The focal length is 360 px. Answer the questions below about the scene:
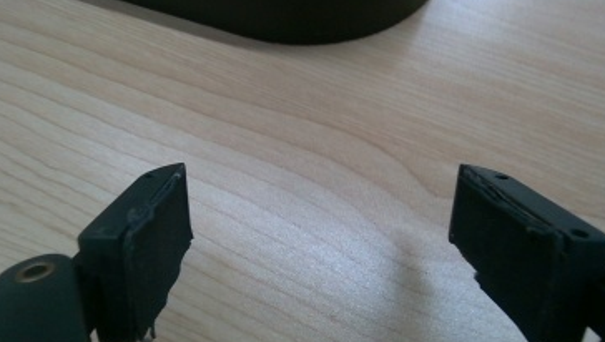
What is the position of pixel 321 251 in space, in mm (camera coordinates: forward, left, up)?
(124, -6, -27)

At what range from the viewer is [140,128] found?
145 millimetres

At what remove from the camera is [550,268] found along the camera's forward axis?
0.065 metres

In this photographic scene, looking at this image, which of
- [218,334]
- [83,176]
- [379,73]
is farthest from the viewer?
[379,73]

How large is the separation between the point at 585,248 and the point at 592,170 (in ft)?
0.323

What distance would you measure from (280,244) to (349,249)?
2.4 centimetres

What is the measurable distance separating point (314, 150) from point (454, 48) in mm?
83

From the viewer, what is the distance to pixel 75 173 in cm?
13.6

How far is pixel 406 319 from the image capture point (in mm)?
115

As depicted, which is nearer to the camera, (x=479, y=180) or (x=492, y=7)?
(x=479, y=180)

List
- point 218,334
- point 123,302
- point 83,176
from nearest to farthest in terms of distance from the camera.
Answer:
point 123,302 → point 218,334 → point 83,176

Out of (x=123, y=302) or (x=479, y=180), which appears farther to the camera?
(x=479, y=180)

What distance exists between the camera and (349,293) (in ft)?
0.389

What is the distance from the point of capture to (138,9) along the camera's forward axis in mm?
177

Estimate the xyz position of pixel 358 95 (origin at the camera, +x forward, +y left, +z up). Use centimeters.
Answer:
(15.3, -2.3, 3.2)

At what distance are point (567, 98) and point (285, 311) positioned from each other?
143 mm

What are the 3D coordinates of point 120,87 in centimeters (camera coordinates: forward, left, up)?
(15.5, 8.0, 3.7)

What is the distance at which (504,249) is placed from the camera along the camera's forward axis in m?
0.077

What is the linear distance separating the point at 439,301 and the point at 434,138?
6.1cm

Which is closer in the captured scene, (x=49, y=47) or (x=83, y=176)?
(x=83, y=176)

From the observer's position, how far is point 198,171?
0.137 meters

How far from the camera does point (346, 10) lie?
149mm

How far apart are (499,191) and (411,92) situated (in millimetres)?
83
